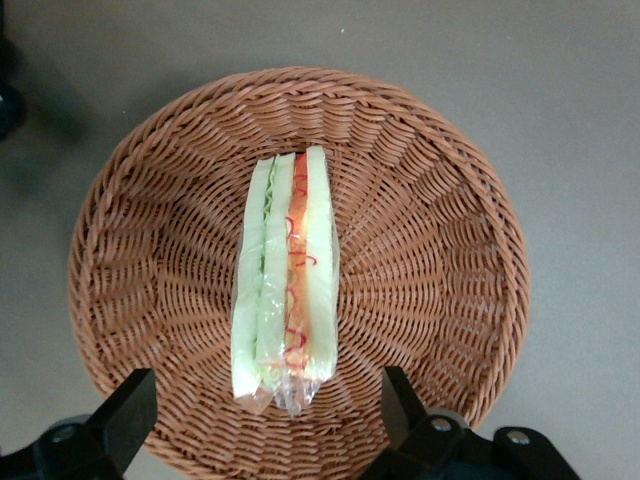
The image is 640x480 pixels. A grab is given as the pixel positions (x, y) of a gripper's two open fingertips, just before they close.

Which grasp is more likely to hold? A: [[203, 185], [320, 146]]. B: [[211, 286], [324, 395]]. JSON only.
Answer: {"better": "B", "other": "slips"}

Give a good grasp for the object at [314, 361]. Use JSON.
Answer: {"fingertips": [[210, 330], [361, 290]]}

